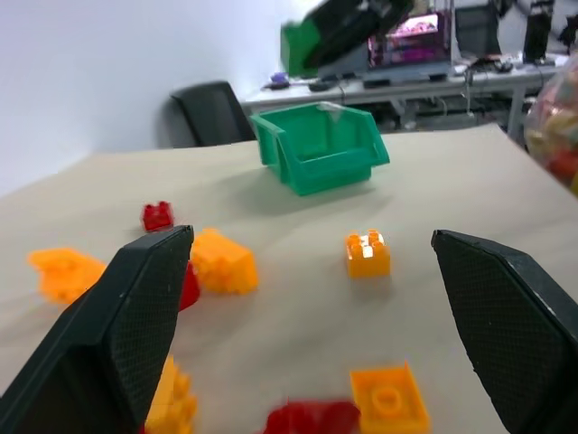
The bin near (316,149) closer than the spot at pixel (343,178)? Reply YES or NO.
NO
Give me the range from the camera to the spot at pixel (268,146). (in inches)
approx. 19.4 in
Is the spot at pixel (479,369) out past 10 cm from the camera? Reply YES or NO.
NO
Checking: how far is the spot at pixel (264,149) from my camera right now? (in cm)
approx. 51.4 cm
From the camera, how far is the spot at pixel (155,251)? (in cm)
approx. 7.6 cm
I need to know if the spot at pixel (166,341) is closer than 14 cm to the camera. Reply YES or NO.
YES
